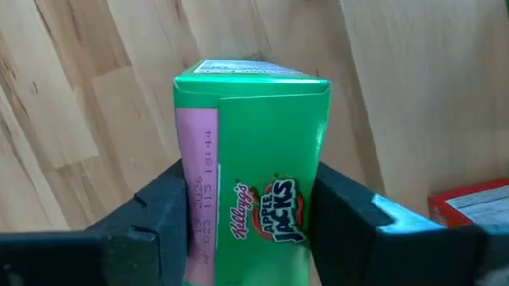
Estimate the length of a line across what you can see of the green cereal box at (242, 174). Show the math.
Real size ~ 3.4 cm
Endpoints: (185, 174), (314, 174)
Size in pixels = 314 - 185 = 129 px
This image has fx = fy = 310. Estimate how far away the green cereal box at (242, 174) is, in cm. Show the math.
Depth = focal length * real size / size in pixels = 310 * 3.4 / 129 = 8.2 cm
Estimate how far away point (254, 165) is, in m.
0.080
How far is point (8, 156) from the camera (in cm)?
21.7
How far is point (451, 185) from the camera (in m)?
0.172
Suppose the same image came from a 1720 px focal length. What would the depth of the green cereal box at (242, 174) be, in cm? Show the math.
Depth = focal length * real size / size in pixels = 1720 * 3.4 / 129 = 45.3 cm
